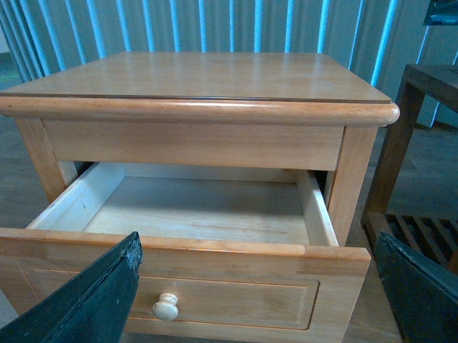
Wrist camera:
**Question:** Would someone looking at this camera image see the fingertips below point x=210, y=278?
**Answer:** no

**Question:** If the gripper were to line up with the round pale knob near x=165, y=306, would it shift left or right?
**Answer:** left

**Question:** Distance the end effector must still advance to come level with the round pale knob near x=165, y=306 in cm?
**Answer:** 10

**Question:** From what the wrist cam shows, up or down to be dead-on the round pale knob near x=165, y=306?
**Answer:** down

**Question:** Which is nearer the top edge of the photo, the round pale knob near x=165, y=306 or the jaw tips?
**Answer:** the jaw tips

